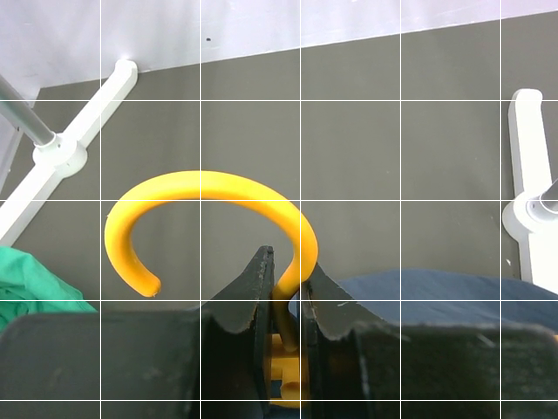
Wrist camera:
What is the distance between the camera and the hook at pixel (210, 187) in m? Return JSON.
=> {"result_m": 0.085}
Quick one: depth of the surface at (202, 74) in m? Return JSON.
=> {"result_m": 0.537}
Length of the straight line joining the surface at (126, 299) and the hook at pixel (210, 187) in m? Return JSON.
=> {"result_m": 0.322}
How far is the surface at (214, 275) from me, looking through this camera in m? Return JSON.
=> {"result_m": 0.361}
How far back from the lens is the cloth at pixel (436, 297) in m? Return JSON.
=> {"result_m": 0.304}
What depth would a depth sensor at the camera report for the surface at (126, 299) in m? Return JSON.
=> {"result_m": 0.354}
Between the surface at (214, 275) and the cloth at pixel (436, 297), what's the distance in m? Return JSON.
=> {"result_m": 0.218}
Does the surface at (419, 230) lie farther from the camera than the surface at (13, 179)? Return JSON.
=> {"result": false}
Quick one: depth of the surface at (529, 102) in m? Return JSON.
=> {"result_m": 0.421}
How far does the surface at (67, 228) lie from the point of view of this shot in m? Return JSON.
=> {"result_m": 0.406}
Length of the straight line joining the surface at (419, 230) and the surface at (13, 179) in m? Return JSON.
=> {"result_m": 0.525}
